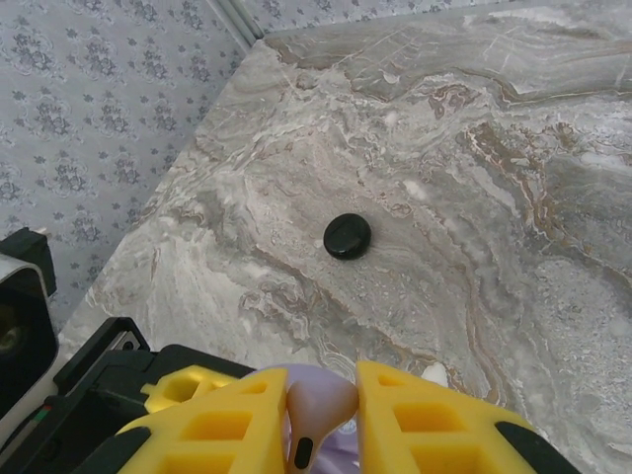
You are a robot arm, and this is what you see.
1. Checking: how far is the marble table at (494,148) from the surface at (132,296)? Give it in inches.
19 in
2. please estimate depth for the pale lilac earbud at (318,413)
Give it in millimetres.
81 mm
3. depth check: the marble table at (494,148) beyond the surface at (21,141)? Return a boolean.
False
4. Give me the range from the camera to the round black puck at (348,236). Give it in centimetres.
38 cm
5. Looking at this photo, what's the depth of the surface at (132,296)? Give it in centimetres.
53 cm
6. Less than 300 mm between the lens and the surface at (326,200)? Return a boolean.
False
